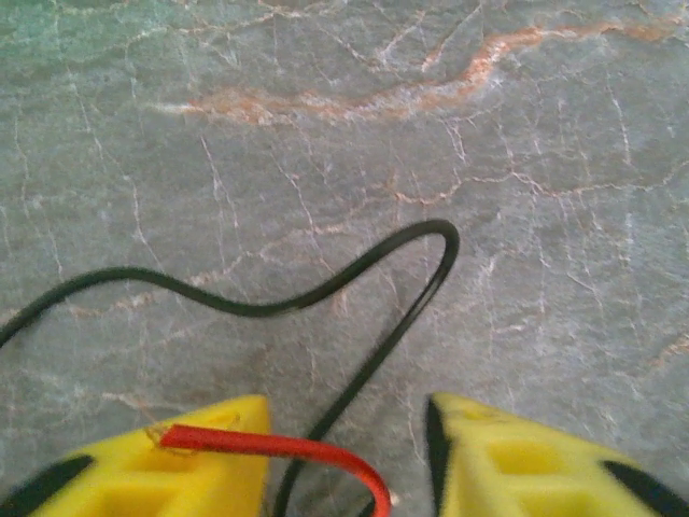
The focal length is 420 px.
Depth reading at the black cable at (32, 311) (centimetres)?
10.7 centimetres
